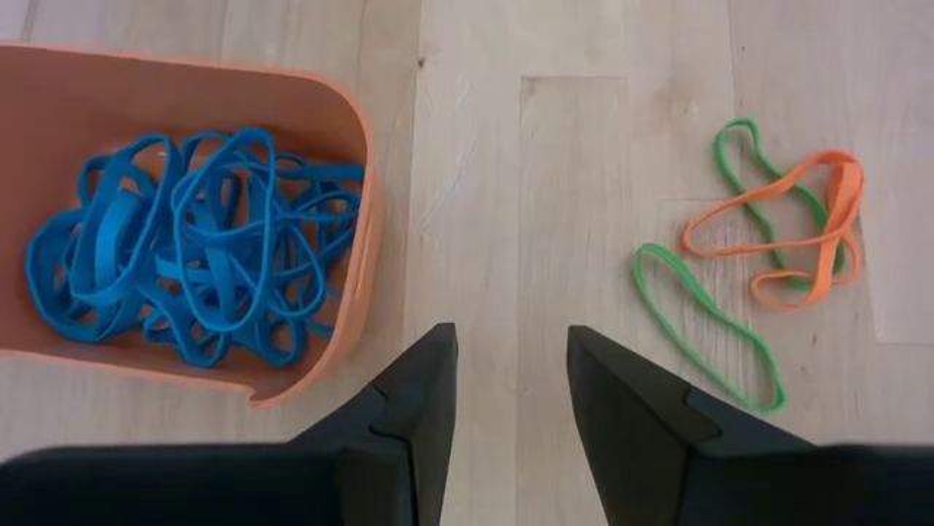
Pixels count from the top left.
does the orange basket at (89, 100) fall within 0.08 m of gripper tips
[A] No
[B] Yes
A
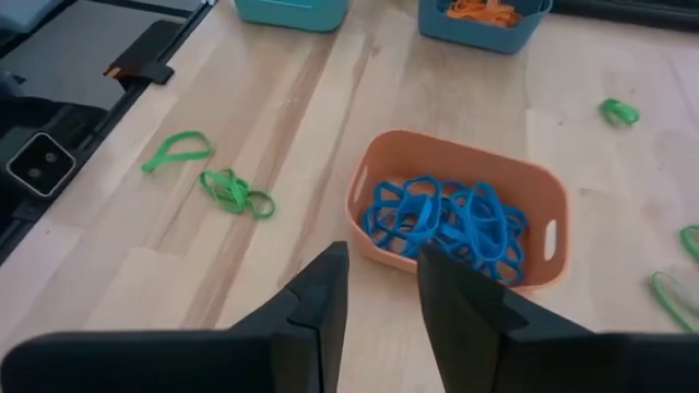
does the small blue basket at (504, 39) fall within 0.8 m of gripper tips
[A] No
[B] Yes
B
